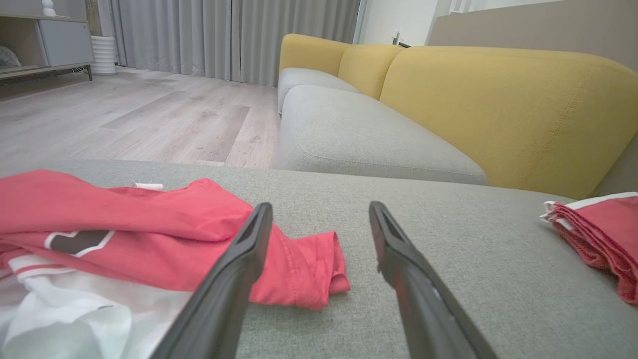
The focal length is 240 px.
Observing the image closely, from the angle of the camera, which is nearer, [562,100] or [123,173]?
[123,173]

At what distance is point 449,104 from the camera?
36.69 inches

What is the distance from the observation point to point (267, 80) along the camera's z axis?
3.281m

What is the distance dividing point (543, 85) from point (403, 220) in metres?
0.654

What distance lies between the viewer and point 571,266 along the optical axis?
10.34 inches

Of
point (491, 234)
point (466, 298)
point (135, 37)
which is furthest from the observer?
point (135, 37)

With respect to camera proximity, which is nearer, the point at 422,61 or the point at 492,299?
the point at 492,299

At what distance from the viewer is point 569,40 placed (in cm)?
79.8

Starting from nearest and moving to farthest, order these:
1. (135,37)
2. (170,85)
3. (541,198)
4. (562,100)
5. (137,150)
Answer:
1. (541,198)
2. (562,100)
3. (137,150)
4. (170,85)
5. (135,37)

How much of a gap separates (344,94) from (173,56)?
285.8 centimetres

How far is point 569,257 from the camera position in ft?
0.909

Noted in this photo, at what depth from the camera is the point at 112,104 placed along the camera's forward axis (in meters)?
1.624

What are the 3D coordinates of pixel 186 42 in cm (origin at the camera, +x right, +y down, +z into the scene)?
(-162.3, -181.3, 290.4)

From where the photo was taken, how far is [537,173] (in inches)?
25.09

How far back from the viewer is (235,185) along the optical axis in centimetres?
30.6

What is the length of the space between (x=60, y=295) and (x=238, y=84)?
10.862 feet

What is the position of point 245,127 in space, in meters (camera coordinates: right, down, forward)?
(-0.496, -0.425, 1.640)

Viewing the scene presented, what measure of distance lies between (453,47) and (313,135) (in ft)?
2.857

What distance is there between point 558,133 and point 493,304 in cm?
64.1

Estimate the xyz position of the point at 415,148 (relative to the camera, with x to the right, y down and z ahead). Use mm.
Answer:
(257, -113, 652)

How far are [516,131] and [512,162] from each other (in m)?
0.086

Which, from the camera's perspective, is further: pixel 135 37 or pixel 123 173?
pixel 135 37

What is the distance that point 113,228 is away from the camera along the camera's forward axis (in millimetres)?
149
